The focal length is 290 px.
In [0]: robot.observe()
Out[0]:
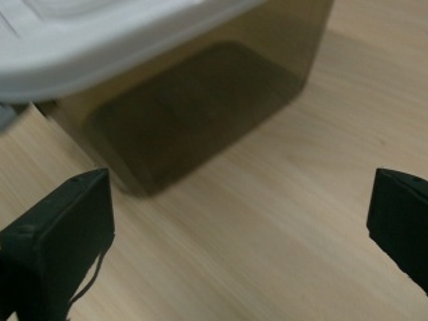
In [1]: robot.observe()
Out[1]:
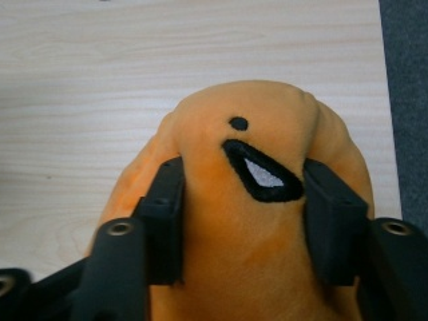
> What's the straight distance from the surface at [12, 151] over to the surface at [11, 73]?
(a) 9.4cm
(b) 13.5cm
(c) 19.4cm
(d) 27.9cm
(a) 9.4cm
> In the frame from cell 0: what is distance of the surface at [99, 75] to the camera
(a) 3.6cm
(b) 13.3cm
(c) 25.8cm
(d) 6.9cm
(b) 13.3cm
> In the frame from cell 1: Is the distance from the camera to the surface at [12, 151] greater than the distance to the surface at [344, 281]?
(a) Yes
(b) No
(a) Yes
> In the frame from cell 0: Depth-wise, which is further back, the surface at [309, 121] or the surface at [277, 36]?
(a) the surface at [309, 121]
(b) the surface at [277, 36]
(a) the surface at [309, 121]
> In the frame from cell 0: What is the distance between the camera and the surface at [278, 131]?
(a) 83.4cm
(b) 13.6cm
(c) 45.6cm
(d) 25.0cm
(d) 25.0cm
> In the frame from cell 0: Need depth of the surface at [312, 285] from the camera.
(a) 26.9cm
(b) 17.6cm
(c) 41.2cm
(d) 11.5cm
(b) 17.6cm
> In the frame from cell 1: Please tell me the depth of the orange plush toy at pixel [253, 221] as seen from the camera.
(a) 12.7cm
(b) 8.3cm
(b) 8.3cm
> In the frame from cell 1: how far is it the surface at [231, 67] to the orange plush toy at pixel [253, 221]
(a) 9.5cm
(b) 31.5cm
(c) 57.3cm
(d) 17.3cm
(d) 17.3cm
